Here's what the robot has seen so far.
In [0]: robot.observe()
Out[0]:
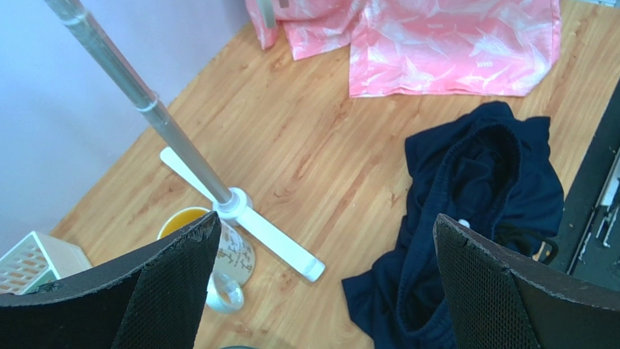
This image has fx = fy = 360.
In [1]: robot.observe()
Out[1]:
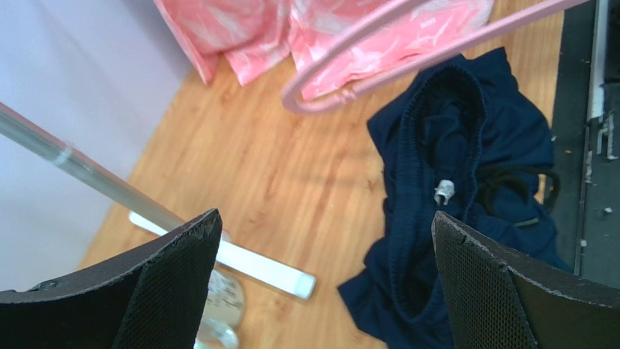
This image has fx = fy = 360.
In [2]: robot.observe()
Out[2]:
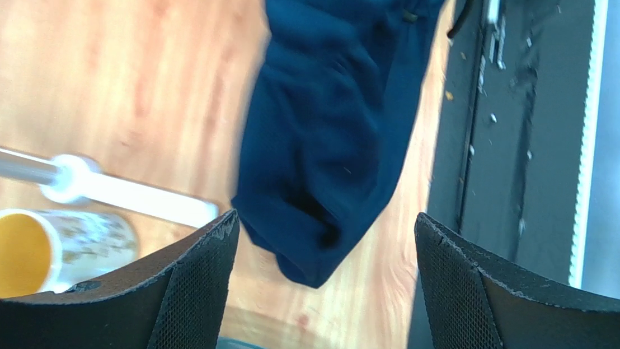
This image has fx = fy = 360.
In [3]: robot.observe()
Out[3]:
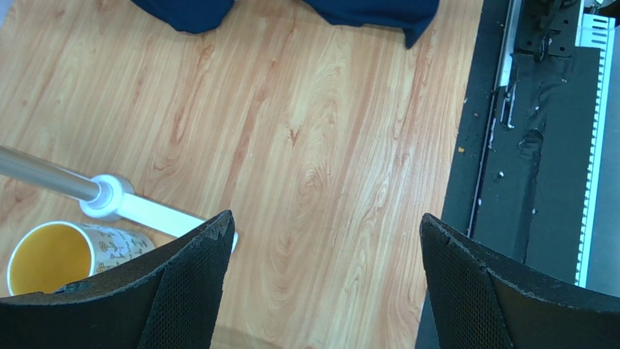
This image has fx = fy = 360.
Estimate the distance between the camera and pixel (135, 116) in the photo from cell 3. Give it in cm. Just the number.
51.5

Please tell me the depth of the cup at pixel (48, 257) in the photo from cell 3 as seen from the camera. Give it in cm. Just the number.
38.6

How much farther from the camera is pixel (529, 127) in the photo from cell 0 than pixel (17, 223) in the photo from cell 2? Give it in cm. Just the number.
12.9

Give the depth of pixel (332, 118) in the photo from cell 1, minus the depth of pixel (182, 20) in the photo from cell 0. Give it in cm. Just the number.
-12.8

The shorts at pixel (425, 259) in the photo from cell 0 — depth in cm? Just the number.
42.7

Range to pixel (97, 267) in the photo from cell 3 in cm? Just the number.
35.1

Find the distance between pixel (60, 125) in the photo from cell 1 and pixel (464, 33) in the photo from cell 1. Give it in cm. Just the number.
66.9

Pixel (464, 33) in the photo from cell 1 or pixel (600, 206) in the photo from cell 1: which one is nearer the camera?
pixel (600, 206) in the photo from cell 1

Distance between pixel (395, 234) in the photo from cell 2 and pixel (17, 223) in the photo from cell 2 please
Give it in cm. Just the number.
37.0

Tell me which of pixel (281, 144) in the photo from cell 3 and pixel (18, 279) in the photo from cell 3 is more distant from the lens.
pixel (281, 144) in the photo from cell 3

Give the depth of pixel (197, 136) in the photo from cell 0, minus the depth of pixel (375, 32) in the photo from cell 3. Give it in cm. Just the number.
19.9

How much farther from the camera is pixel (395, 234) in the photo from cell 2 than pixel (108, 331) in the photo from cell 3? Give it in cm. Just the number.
33.3

